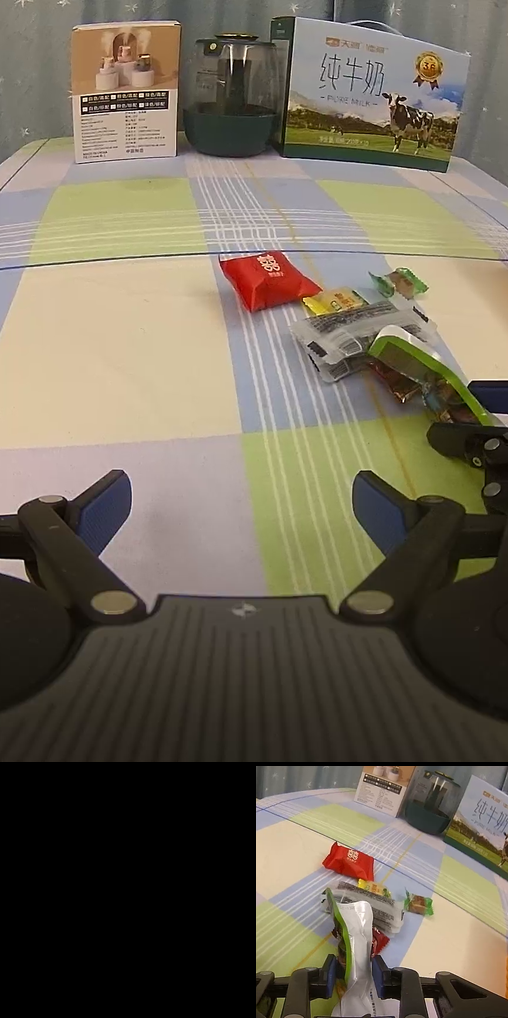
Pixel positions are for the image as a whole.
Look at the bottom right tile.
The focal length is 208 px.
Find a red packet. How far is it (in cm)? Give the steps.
Location: (349, 861)
Edge pixels: (328, 854), (373, 872)
Size in pixels = √((373 − 328)² + (872 − 854)²) = 48 px
Actual size ≈ 6.4 cm
Depth = focal length × actual size / size in pixels = 208 × 6.4 / 48 = 27.7 cm
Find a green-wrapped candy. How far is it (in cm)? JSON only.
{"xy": [418, 904], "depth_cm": 24.5}
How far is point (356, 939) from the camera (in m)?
0.134
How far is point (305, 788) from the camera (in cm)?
83.7
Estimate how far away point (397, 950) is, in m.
0.204
